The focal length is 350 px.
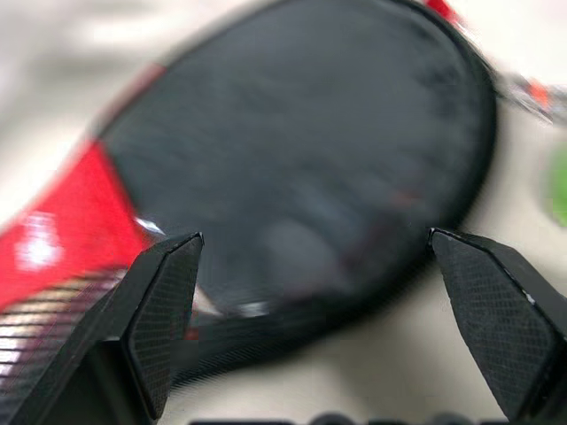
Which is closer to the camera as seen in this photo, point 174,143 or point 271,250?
point 271,250

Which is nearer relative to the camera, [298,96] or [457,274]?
[457,274]

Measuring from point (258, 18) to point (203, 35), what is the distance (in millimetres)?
45

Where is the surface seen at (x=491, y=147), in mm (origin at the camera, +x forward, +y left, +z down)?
(134, -81, -26)

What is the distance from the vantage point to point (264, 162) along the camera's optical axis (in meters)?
0.156

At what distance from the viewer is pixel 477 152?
13.0 cm

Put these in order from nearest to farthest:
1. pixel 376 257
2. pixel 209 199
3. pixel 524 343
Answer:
pixel 524 343 → pixel 376 257 → pixel 209 199

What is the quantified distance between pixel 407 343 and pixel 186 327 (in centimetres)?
6.6

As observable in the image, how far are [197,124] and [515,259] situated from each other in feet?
0.507

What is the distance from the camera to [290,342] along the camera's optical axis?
11.9 cm

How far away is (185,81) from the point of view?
0.201 m

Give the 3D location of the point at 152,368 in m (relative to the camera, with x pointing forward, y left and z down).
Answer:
(0.066, 0.024, 0.030)

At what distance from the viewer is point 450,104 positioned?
13.8 centimetres

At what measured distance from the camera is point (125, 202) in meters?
0.166

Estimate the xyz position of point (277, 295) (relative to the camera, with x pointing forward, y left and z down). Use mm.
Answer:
(123, 1, 29)

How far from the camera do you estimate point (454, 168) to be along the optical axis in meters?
0.125

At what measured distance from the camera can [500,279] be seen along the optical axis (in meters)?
0.071

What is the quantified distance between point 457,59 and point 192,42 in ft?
0.540

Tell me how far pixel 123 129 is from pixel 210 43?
2.93 inches

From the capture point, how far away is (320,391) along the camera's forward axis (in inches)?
4.35

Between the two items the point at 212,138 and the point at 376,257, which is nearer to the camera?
the point at 376,257

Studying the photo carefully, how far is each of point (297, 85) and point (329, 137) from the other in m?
0.040

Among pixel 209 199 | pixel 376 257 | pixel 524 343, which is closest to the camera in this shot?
pixel 524 343
